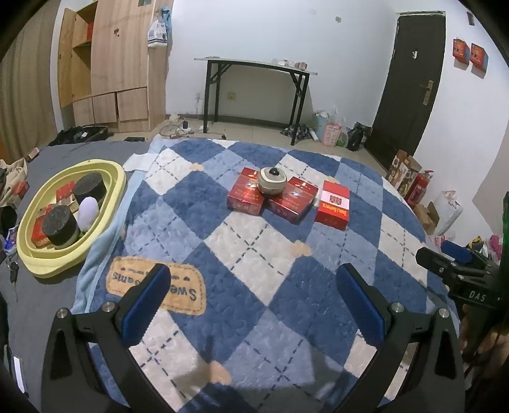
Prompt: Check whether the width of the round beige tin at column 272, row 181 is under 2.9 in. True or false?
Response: true

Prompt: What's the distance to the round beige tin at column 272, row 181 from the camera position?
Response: around 11.1 in

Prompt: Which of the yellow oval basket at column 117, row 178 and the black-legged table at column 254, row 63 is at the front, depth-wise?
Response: the yellow oval basket

